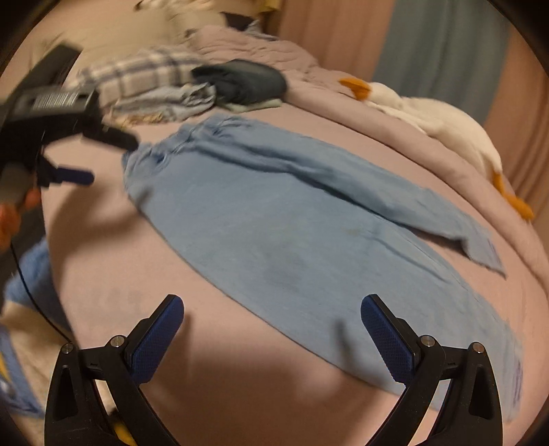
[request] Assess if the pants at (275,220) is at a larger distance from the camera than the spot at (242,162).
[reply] Nope
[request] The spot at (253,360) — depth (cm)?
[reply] Roughly 11.0 cm.
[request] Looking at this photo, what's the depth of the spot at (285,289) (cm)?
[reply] 14.0 cm or so.
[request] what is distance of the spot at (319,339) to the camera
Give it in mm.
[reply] I'd estimate 121 mm.
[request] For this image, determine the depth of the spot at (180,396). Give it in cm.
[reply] It's roughly 8.8 cm from the lens.
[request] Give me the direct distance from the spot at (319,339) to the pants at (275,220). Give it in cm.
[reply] Looks like 10.0 cm.
